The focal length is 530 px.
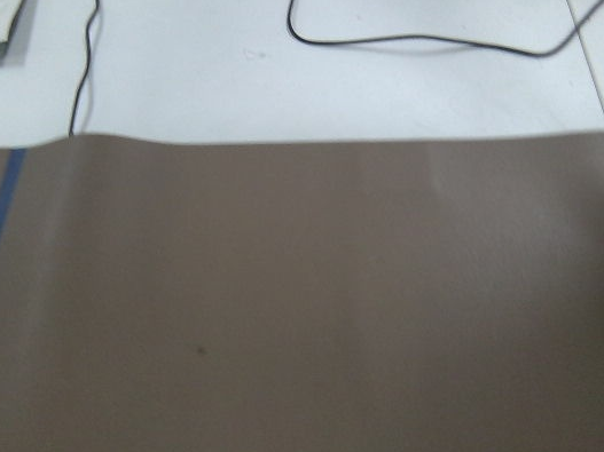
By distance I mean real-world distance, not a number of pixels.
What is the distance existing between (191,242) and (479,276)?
147mm

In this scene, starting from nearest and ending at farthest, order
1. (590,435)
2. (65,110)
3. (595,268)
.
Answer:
(590,435) < (595,268) < (65,110)

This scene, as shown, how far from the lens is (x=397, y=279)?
266 millimetres

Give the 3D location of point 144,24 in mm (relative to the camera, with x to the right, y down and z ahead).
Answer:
(-153, -196, 511)

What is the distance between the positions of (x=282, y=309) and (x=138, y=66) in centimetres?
32.5

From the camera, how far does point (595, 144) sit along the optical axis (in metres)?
0.293

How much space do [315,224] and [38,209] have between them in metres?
0.155

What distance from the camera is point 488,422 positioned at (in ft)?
0.767

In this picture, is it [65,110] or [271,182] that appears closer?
[271,182]

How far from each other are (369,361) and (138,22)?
0.419 m

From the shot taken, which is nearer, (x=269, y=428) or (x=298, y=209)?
(x=269, y=428)

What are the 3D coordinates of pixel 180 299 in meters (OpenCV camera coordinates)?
(-0.061, 0.037, 0.267)

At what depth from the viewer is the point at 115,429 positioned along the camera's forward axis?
0.788ft

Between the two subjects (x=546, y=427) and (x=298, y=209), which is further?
(x=298, y=209)

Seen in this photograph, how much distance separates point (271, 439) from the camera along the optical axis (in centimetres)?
23.5

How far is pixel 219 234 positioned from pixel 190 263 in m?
0.022

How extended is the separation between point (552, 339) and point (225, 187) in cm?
18.1

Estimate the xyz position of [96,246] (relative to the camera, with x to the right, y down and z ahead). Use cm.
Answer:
(-10.9, 1.1, 28.2)

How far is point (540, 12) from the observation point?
48.9cm

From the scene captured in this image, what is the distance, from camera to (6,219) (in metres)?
0.293

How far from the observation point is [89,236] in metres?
0.285

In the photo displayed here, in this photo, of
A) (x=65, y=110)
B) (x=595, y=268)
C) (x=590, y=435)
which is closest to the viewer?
(x=590, y=435)

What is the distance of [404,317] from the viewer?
257mm
